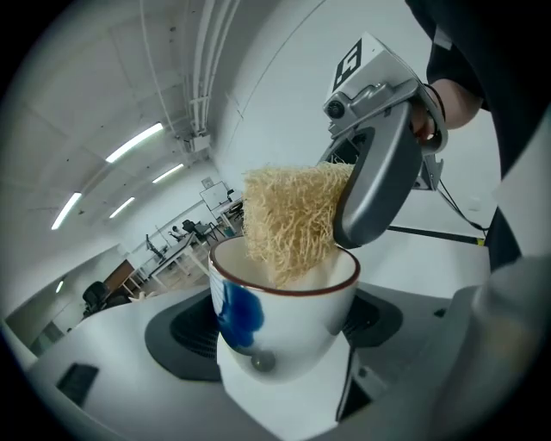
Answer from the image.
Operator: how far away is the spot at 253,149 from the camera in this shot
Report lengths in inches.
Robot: 89.0 inches.
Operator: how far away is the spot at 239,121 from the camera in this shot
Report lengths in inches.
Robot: 79.4 inches.
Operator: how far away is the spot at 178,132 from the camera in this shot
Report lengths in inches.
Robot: 107.4 inches.
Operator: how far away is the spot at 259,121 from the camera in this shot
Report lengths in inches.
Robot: 66.0 inches.
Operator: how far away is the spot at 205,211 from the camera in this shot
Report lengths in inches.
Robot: 208.7 inches.
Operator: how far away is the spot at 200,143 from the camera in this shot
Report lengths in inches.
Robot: 126.9 inches.
